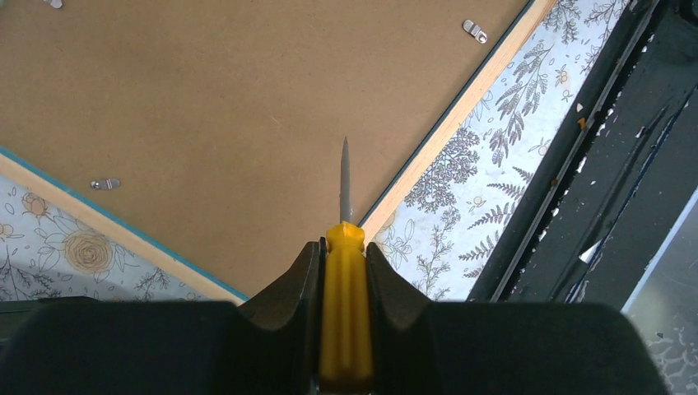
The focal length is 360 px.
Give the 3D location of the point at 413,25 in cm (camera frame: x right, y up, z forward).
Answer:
(4.9, 13.7, 27.6)

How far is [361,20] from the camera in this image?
0.271m

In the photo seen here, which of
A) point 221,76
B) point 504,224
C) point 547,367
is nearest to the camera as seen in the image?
point 547,367

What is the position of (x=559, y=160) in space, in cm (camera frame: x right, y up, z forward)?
(19.2, 3.8, 32.3)

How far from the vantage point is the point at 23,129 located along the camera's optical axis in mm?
268

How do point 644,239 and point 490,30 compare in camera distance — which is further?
point 644,239

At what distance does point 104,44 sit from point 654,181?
48.5 centimetres

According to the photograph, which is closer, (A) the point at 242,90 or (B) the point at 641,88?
(A) the point at 242,90

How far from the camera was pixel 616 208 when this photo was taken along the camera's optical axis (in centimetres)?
33.5

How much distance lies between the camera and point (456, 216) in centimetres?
32.4

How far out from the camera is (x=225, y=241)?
0.986 ft

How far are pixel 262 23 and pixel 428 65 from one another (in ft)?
0.435

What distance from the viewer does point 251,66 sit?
27.0cm

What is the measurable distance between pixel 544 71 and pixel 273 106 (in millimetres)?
232

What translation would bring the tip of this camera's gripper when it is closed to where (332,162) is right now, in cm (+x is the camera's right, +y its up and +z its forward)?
(-1.3, 5.1, 14.4)

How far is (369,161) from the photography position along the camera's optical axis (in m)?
0.296

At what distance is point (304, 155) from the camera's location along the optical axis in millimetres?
290

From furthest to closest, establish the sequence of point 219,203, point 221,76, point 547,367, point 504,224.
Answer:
point 504,224 → point 219,203 → point 221,76 → point 547,367

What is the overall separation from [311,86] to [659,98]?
12.25 inches

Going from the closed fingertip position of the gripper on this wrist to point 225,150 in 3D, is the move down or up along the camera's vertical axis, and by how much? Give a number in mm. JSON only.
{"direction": "up", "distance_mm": 60}

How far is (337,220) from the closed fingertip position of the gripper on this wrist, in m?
0.155

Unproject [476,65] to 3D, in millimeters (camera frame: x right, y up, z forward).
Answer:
(102, 111, 287)

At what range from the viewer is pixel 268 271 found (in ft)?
1.018

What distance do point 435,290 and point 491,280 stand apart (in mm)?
58

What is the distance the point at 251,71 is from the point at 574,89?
0.275m

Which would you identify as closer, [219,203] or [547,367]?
[547,367]

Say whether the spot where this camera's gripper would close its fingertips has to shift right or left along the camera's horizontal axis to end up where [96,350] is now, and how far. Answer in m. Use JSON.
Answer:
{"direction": "left", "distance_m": 0.021}
